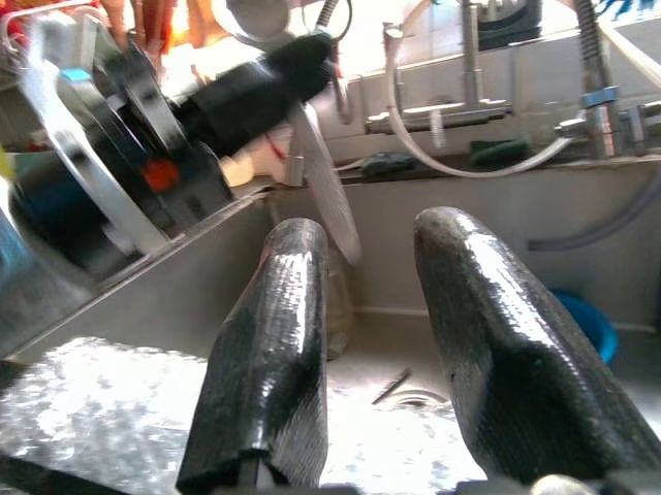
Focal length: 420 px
Query: What's the camera depth reading for the spot at pixel [7, 195]?
Result: 147 millimeters
Query: Say the depth of the spot at pixel [138, 32].
Result: 615 millimeters
Query: Along the viewing direction, how far away is the spot at pixel [193, 134]?
Result: 165 millimeters
